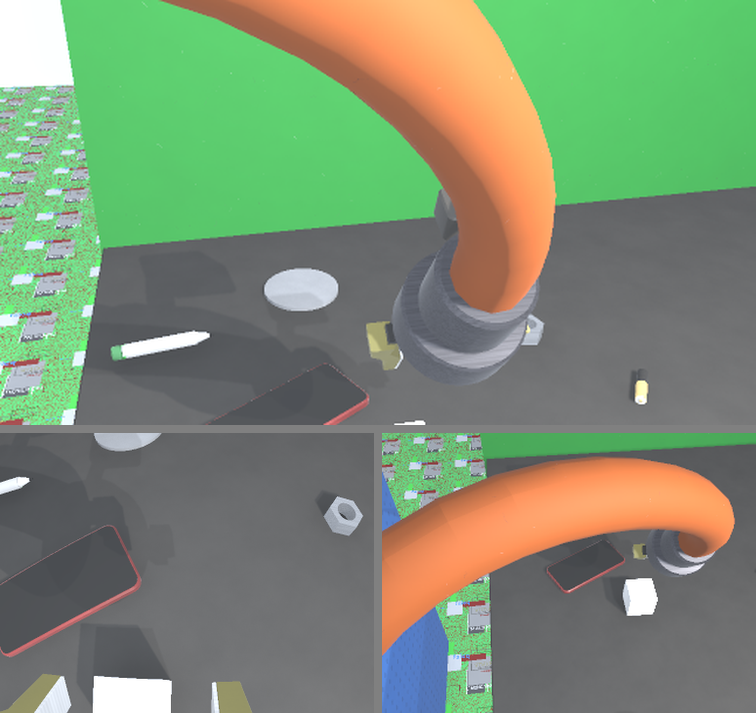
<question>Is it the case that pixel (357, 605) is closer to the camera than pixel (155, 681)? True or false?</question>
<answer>False</answer>
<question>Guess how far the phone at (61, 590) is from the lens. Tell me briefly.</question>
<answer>The depth is 22.8 cm.</answer>
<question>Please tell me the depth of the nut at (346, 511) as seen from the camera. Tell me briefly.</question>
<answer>Approximately 25.4 cm.</answer>
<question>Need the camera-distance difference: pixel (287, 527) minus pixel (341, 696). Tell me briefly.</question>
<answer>It's 6.1 cm farther away.</answer>
